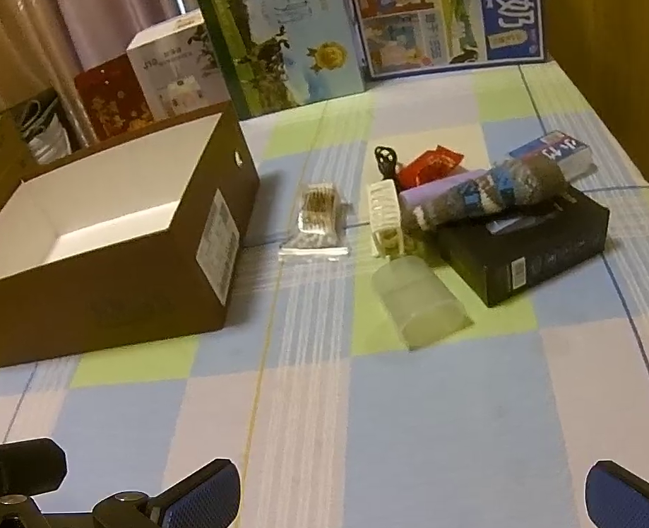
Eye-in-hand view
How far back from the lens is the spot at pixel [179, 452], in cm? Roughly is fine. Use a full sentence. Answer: The camera sees the spot at pixel [179, 452] at a depth of 39 centimeters.
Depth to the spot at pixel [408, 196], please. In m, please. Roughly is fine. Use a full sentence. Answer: Relative to the camera, the spot at pixel [408, 196] sits at a depth of 0.51 meters.
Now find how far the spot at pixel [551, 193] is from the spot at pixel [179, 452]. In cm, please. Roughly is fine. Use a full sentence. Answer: The 3D distance between the spot at pixel [179, 452] and the spot at pixel [551, 193] comes to 37 centimeters.
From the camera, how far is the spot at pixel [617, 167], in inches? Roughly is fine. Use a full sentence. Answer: The spot at pixel [617, 167] is at a depth of 20 inches.
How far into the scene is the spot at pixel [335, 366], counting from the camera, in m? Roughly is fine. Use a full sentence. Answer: The spot at pixel [335, 366] has a depth from the camera of 0.41 meters.
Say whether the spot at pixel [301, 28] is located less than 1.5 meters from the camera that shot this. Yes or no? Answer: Yes
